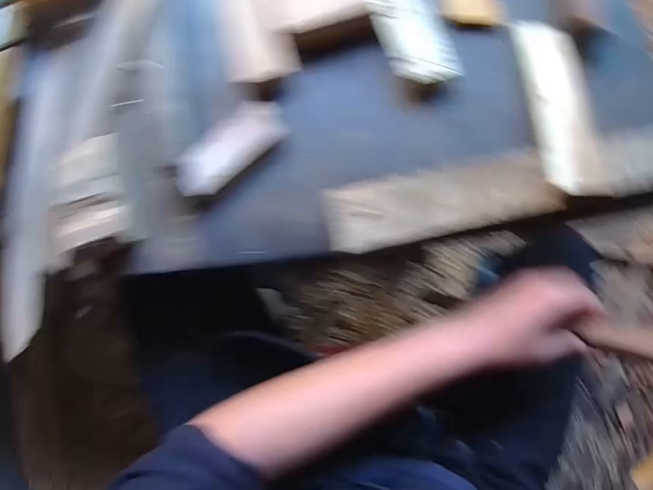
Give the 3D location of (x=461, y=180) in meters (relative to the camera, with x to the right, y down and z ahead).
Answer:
(0.103, -0.048, 0.331)

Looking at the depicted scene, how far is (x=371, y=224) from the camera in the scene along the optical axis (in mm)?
335

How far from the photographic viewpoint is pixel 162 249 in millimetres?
372

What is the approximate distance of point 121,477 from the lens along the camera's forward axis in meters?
0.280

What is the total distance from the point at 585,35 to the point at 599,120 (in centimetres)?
9.6

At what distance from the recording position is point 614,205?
98.6 cm

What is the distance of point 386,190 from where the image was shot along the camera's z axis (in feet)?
1.115

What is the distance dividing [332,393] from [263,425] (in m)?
0.055

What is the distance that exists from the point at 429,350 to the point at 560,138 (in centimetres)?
19.5

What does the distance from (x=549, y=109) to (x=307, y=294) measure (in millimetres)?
728

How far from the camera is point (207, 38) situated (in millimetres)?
376

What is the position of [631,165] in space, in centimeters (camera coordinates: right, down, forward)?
(25.3, -6.2, 30.6)

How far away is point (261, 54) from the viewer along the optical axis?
36.0 centimetres

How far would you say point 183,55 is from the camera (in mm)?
378

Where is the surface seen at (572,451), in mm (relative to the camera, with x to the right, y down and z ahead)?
(633, 555, 959)

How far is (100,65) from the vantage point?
40.8cm

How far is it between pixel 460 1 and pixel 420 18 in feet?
0.140
